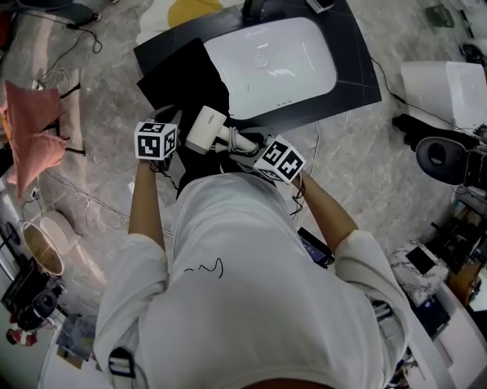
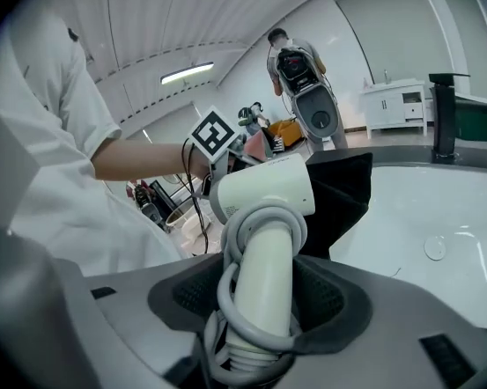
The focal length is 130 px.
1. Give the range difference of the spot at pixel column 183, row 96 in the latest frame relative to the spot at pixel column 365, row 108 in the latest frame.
2.20m
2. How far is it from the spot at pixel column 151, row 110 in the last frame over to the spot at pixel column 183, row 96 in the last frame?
1.07m
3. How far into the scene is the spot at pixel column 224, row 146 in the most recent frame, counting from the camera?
0.20m
